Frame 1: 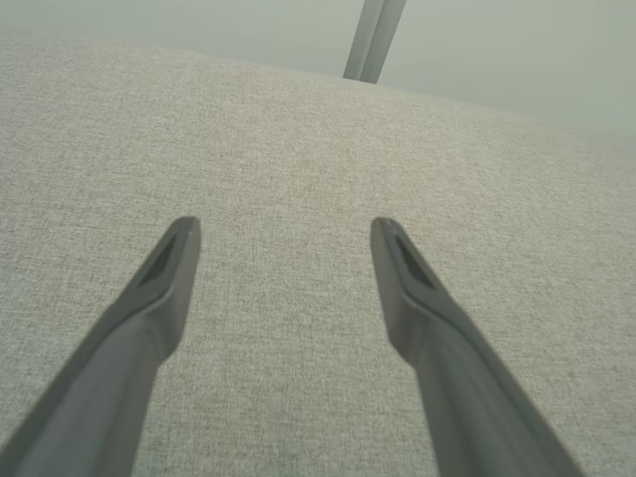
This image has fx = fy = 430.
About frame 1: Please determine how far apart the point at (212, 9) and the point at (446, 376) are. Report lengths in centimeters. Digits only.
70
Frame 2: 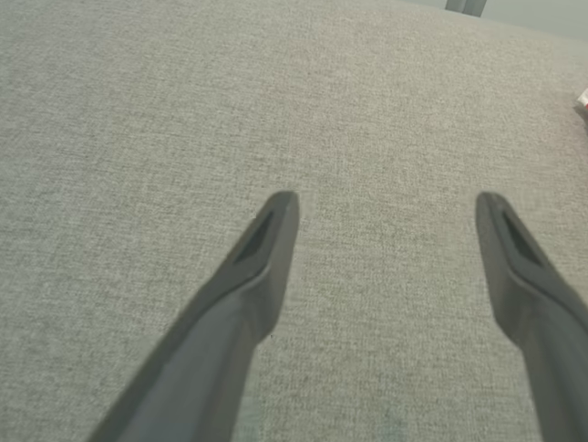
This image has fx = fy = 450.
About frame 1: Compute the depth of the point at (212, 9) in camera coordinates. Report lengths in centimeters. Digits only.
63
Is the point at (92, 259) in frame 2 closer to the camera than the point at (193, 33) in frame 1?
Yes.
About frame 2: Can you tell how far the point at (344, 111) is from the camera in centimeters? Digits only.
24
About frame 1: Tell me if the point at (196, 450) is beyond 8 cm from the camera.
Yes.
